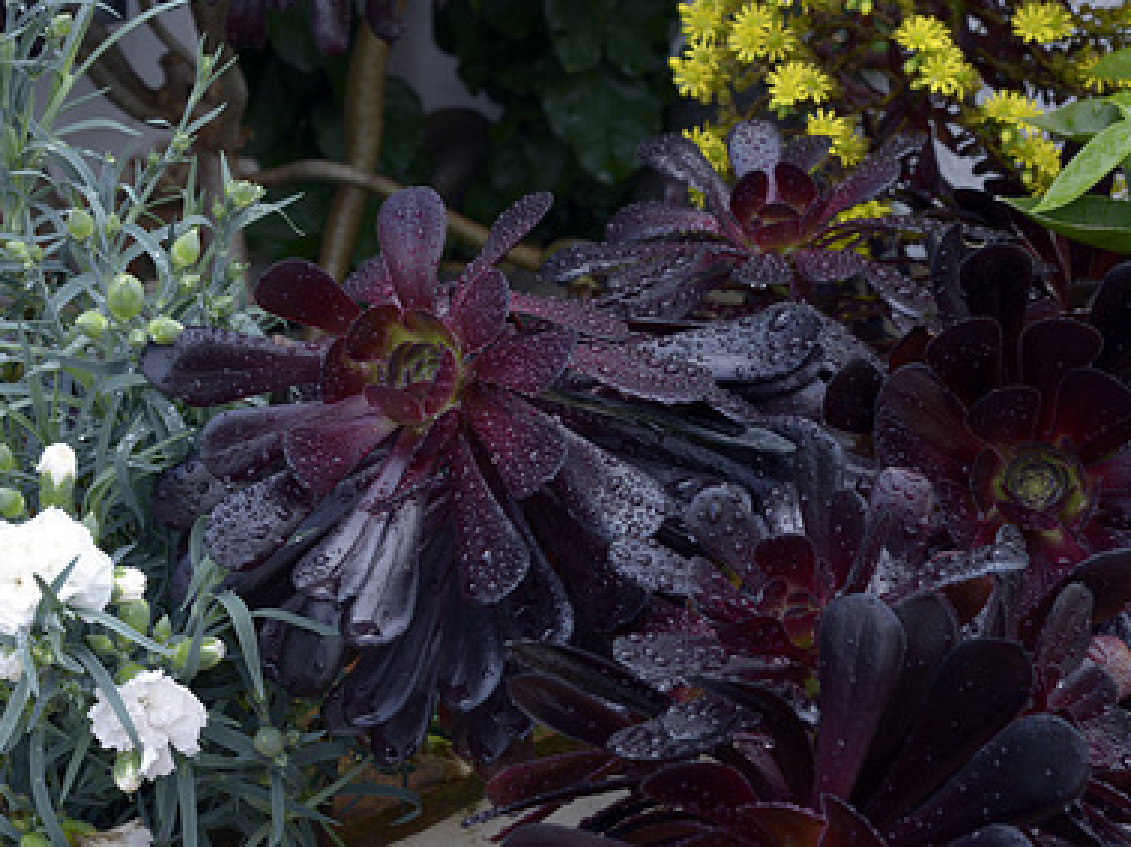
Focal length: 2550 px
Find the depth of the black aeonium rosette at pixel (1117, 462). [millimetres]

Close to 809 millimetres.

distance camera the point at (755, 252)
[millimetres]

Maybe 957 millimetres.

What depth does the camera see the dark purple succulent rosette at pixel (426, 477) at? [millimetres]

Approximately 799 millimetres.

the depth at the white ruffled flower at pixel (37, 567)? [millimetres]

Approximately 749 millimetres.

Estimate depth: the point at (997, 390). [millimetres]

About 804 millimetres from the camera.

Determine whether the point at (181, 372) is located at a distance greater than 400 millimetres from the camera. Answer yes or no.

Yes

